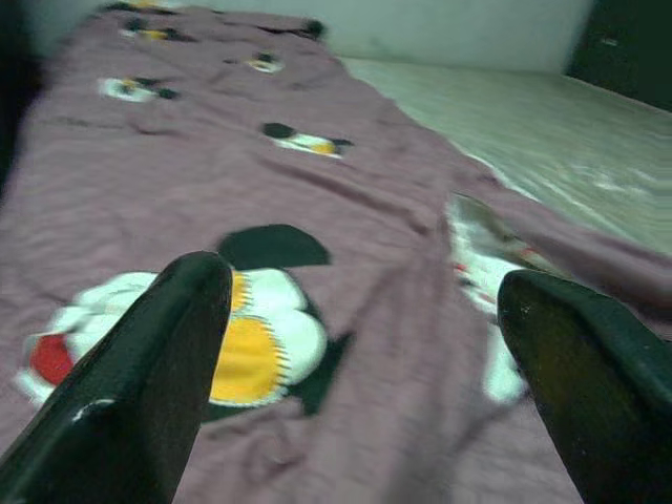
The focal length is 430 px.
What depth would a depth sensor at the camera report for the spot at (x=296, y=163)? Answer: 22.0 inches.
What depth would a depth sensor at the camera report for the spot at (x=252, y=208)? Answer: 18.4 inches.
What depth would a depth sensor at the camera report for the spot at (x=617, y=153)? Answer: 36.3 inches.
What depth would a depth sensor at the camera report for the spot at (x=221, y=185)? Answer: 19.6 inches.
